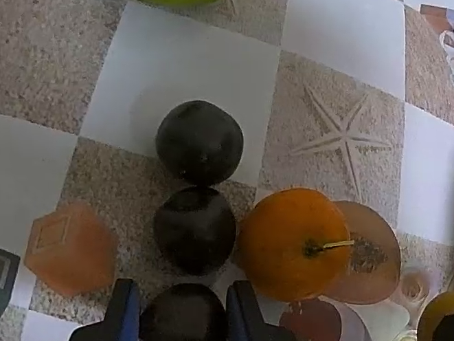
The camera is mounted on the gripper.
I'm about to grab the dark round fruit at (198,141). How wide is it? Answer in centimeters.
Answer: 2.8
